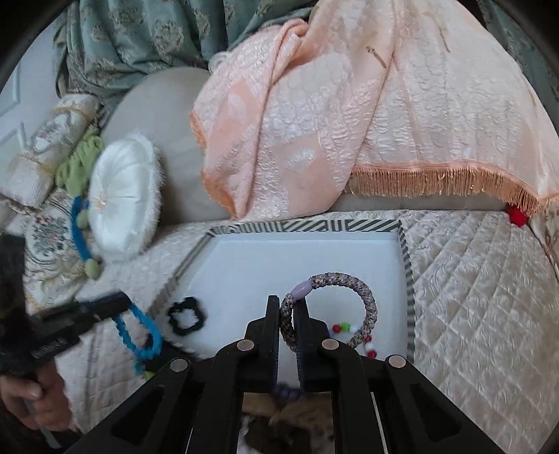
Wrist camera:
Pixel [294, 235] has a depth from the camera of 34.1cm.
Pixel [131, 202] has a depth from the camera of 42.9cm.
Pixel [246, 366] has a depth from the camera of 7.1cm.
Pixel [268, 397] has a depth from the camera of 14.5cm.
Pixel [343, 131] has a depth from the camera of 28.2cm.
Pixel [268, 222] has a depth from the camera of 34.6cm.
